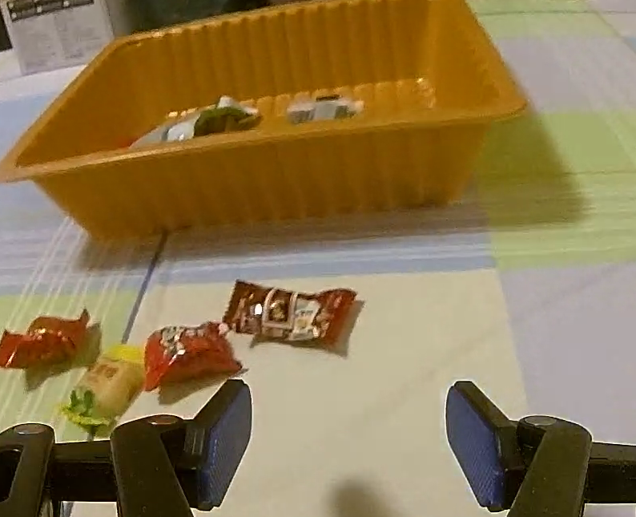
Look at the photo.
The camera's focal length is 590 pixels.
> What depth would a depth sensor at the camera report for the orange tray at pixel (431, 169) (centimeters)? No need to be exact. Format: JSON
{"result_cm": 28}
> distance camera the red packet at pixel (42, 341)
Give it in centimeters. No need to be exact. Format: JSON
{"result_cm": 25}
> If I'm looking through this camera, how far away is the brown-red wrapper at pixel (292, 315) (centimeters)? No need to be exact. Format: JSON
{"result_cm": 24}
> please estimate depth for the yellow-green candy at pixel (104, 385)
Give it in centimeters. No need to be exact. Format: JSON
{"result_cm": 23}
> How far into the scene is the point at (229, 163), counting from the camera (centimeters)? No need to be exact. Format: JSON
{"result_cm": 28}
> Compared with the point at (397, 107), is the point at (585, 336) closer to the camera? Format: JSON
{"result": true}
